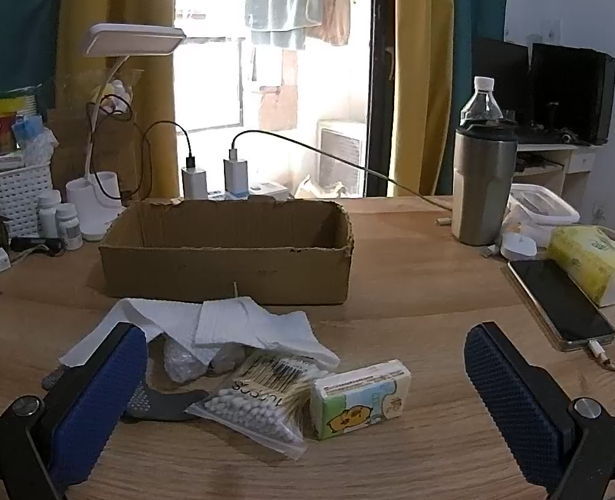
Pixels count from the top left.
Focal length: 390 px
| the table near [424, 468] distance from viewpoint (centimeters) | 22.4 |
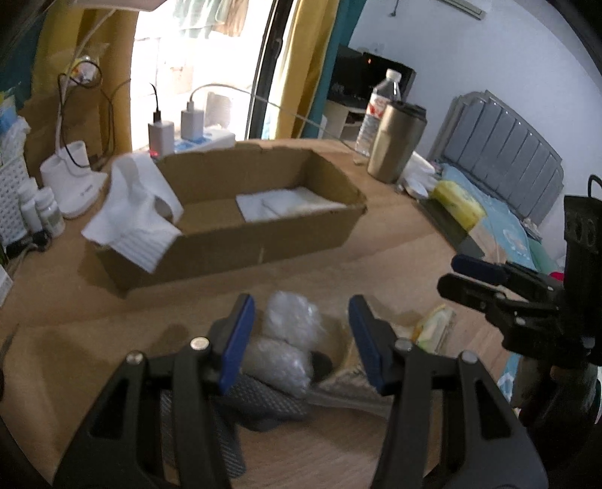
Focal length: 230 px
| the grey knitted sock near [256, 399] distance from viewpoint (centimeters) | 12.1 |
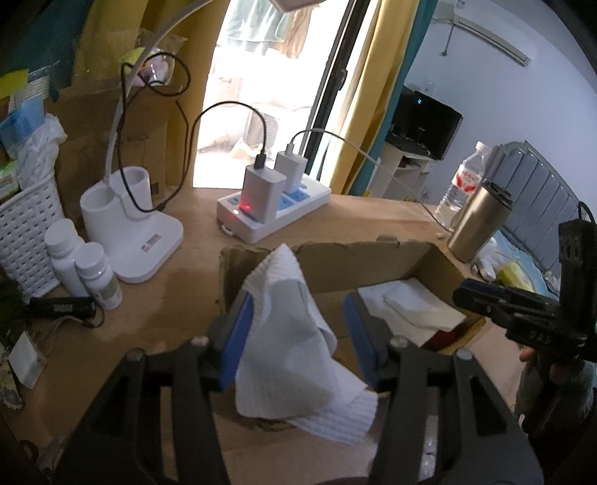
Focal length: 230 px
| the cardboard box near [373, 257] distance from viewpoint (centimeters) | 23.0 |
